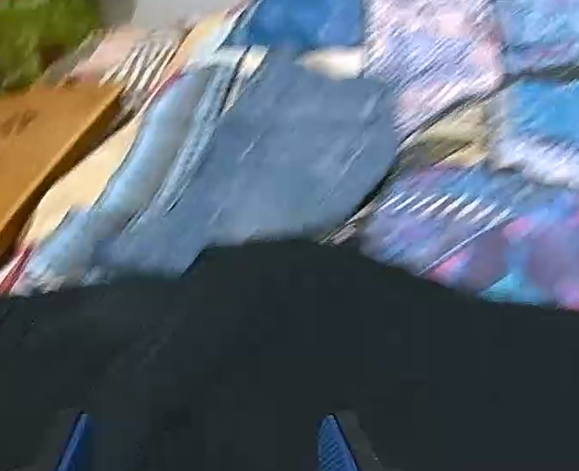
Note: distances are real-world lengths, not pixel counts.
Between the spot at pixel (228,343) and the spot at pixel (20,398), the distance is 13 centimeters.
The photo places the spot at pixel (159,139) at a depth of 61 centimeters.
The spot at pixel (514,222) has a depth from the camera of 32 centimeters.
The actual distance between the spot at pixel (336,317) and the spot at pixel (514,222) is close to 15 centimeters.
The spot at pixel (106,54) is at a depth of 102 centimeters.
Judging by eye, the spot at pixel (228,343) is 25 centimeters from the camera.
Along the camera's viewing axis, the spot at pixel (191,69) is 69 centimeters out.
In camera coordinates, the spot at pixel (20,398) has a depth of 27 centimeters.
